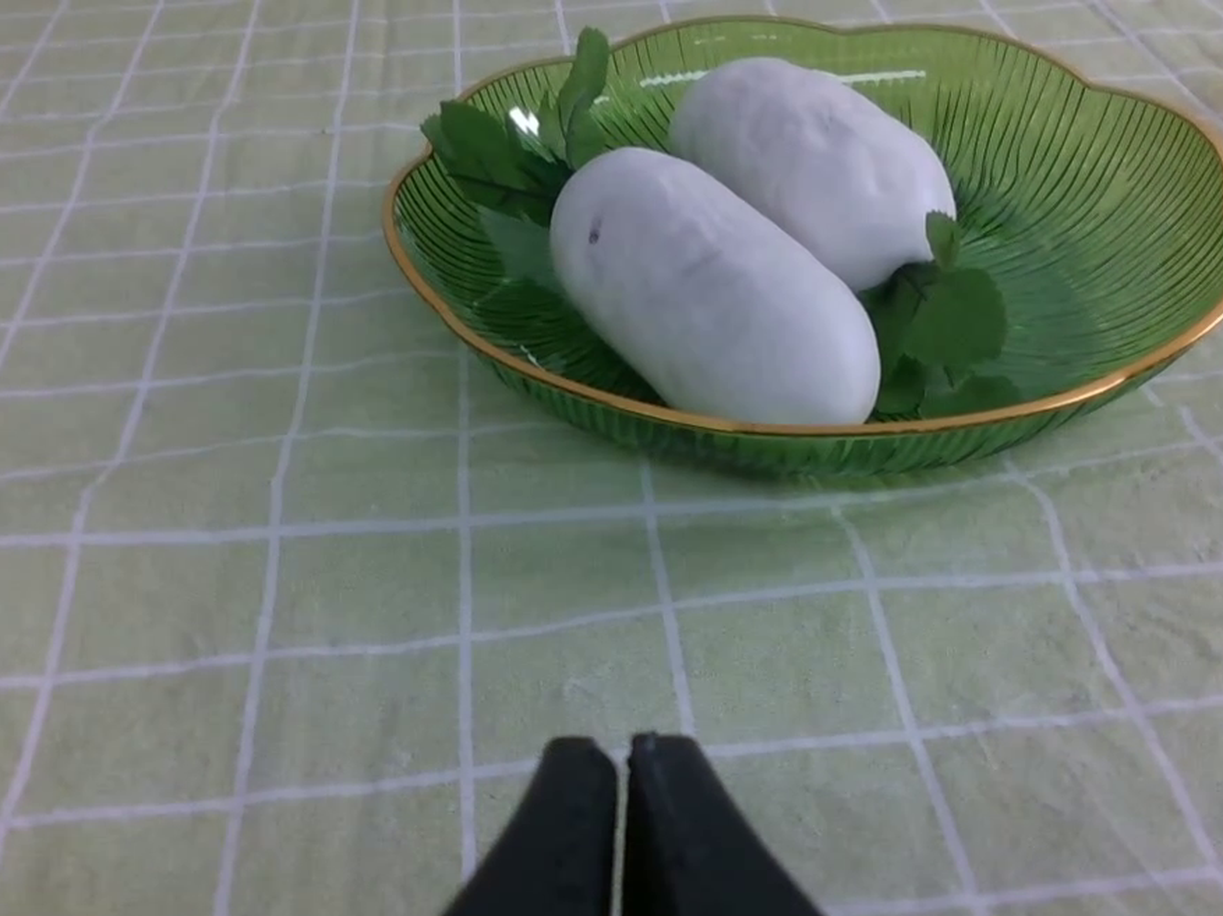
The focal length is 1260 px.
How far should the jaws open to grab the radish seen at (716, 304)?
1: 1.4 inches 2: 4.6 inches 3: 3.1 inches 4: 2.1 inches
4
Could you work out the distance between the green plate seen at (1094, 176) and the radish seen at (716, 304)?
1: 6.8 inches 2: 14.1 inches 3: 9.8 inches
1
